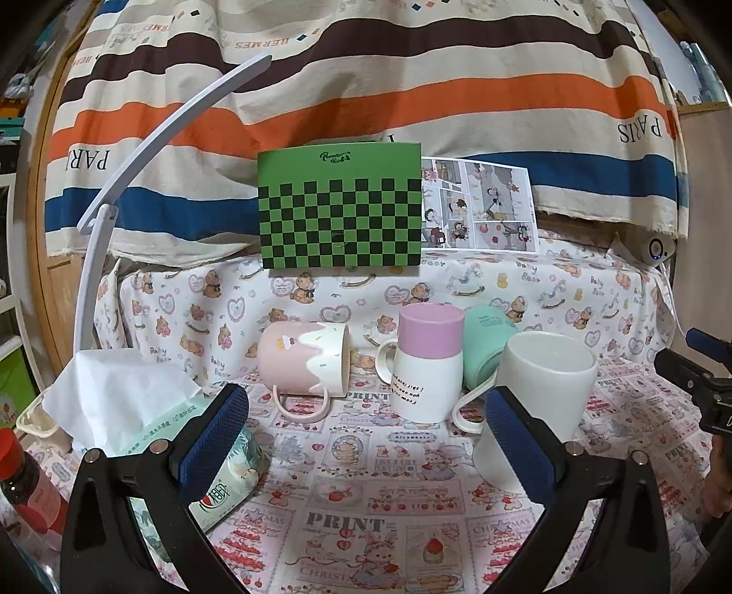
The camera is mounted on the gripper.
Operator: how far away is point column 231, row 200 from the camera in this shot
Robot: 33.6 centimeters.
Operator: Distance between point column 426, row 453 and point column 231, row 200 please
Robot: 38.0 centimeters.
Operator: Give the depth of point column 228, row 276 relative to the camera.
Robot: 32.9 centimeters.
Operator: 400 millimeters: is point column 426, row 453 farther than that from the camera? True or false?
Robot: False.
